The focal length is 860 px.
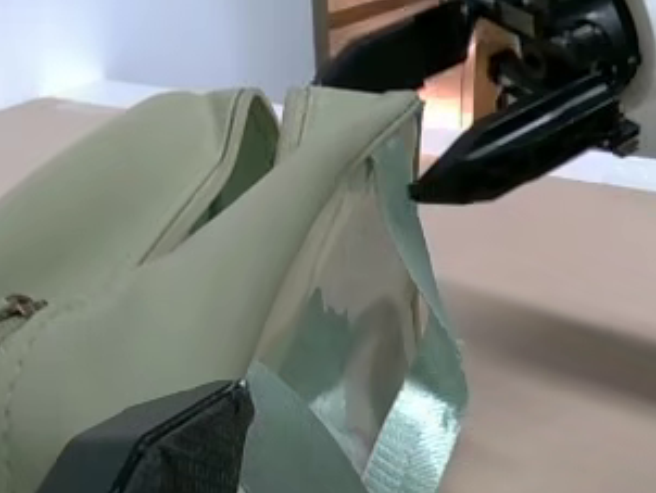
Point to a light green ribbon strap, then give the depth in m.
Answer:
[346, 487], 0.154 m

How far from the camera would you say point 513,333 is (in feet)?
1.441

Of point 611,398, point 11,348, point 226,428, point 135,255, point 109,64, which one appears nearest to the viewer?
point 226,428

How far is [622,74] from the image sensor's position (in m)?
0.297

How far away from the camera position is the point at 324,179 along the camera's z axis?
21.5cm

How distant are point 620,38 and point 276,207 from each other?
0.160 metres

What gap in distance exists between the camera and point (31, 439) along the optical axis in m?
0.141

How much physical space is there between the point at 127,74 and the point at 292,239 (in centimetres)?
87.2

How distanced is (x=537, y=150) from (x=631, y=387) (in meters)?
0.162

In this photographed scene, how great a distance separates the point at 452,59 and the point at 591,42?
6.8cm

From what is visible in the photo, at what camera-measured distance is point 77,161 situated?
24.4 centimetres

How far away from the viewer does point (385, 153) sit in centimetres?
23.9

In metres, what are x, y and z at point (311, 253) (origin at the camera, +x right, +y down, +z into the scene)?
(-0.003, 0.002, 0.202)

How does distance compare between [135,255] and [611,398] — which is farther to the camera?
[611,398]

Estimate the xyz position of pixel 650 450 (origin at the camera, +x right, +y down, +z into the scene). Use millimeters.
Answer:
(136, 86, 341)

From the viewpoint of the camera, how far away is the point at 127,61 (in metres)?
1.019

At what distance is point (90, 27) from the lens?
982 mm

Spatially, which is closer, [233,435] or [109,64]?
[233,435]
